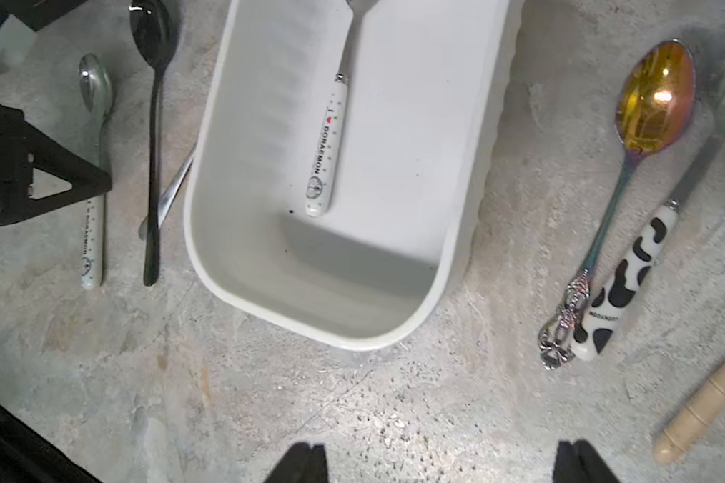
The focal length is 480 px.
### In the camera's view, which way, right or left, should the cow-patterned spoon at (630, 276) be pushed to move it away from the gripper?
Right

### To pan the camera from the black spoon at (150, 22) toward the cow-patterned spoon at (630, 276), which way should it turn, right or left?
Right

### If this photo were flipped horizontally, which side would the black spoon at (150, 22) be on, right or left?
Right

